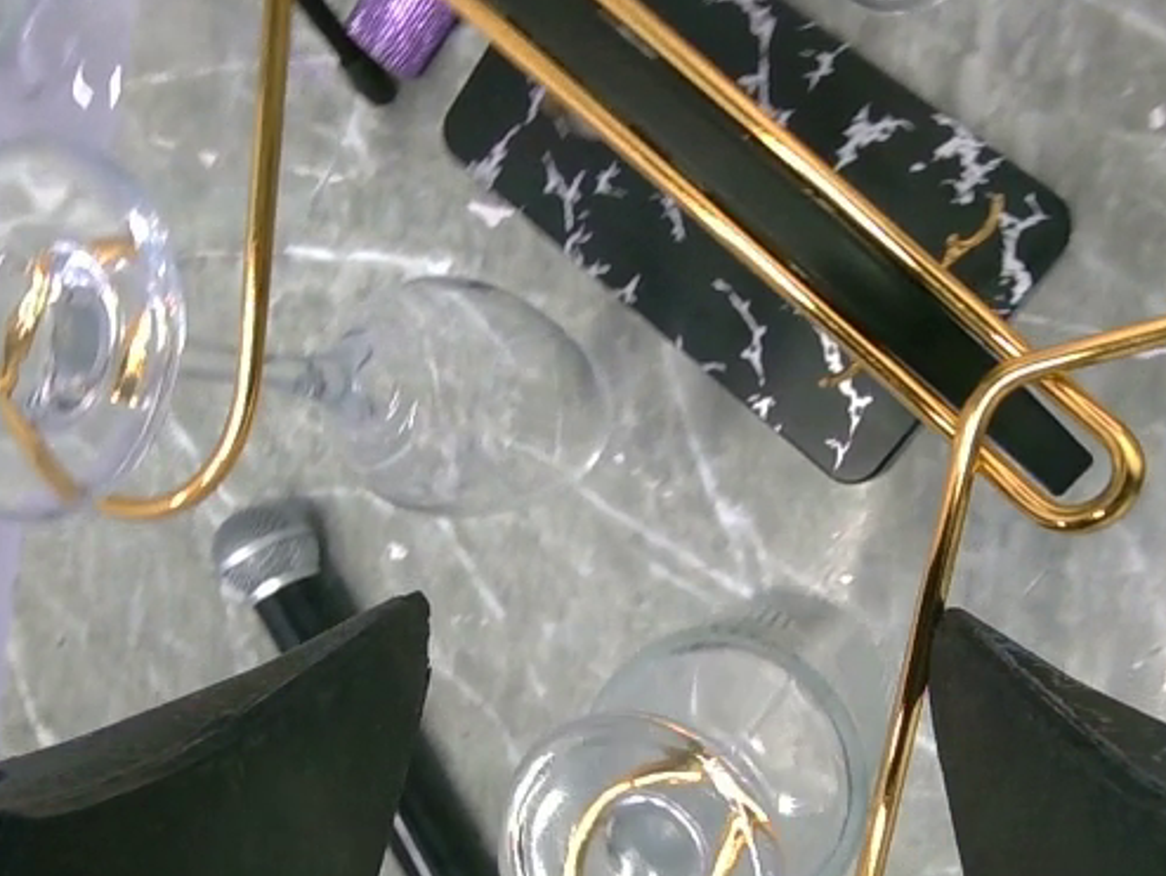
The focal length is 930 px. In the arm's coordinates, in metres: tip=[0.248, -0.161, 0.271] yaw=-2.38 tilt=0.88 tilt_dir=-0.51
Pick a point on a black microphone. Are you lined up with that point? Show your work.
Black microphone: at (267, 546)
Going straight down, the gripper lands at: (905, 528)
Gap right in the image: about -0.302 m
Gap up in the image: about -0.017 m
Image right, in the arm's axes = (cos(yaw), sin(yaw)) = (cos(-2.38), sin(-2.38)) = (-0.724, -0.690)
Image up, in the arm's axes = (-sin(yaw), cos(yaw)) = (0.690, -0.724)
Move = gap right * image right + gap up * image up = -0.302 * (-0.724, -0.690) + (-0.017) * (0.690, -0.724) = (0.207, 0.221) m
Target = tip + move = (0.248, -0.161) + (0.207, 0.221) = (0.455, 0.060) m
Distance to move = sqrt(0.207^2 + 0.221^2) = 0.303 m
Lined up (within 0.02 m)? 0.303 >= 0.02, so no
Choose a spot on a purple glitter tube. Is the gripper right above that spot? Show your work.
Purple glitter tube: at (402, 24)
Going straight down, the gripper lands at: (905, 528)
Gap right in the image: about -0.232 m
Gap up in the image: about 0.229 m
Image right, in the arm's axes = (cos(yaw), sin(yaw)) = (cos(-2.38), sin(-2.38)) = (-0.724, -0.690)
Image up, in the arm's axes = (-sin(yaw), cos(yaw)) = (0.690, -0.724)
Move = gap right * image right + gap up * image up = -0.232 * (-0.724, -0.690) + 0.229 * (0.690, -0.724) = (0.326, -0.006) m
Target = tip + move = (0.248, -0.161) + (0.326, -0.006) = (0.574, -0.167) m
Distance to move = sqrt(0.326^2 + (-0.006)^2) = 0.326 m
Lined up (within 0.02 m)? 0.326 >= 0.02, so no
